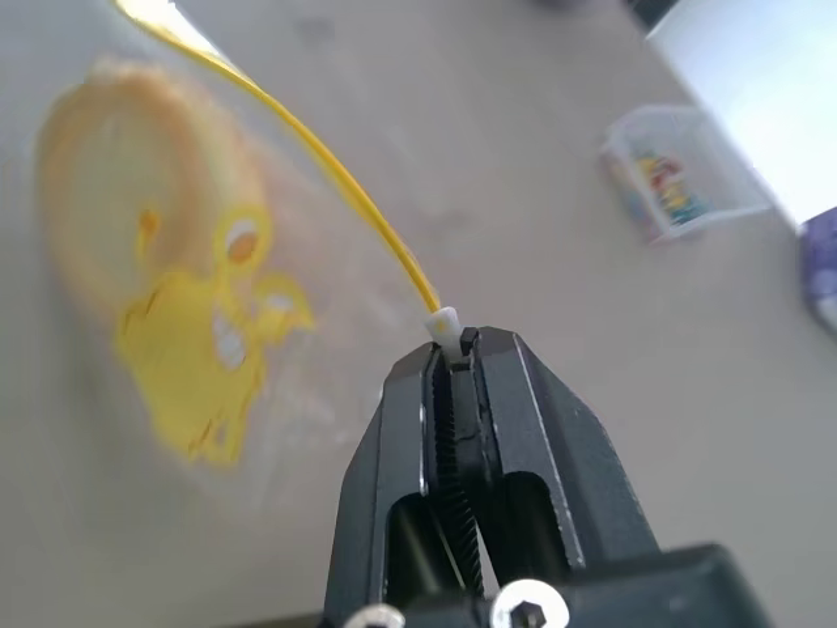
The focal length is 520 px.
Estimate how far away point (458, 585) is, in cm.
6.4
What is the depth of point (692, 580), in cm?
4.4
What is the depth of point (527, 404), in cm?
6.8
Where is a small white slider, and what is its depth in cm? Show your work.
Position in the image: (445, 322)
Opposite edges: (436, 310), (461, 360)
Span in the image = sqrt((461 - 436)^2 + (360 - 310)^2) = 56 px
Actual span: about 1.0 cm
Depth = focal length * actual span / span in the image = 520 * 1.0 / 56 = 9.3 cm
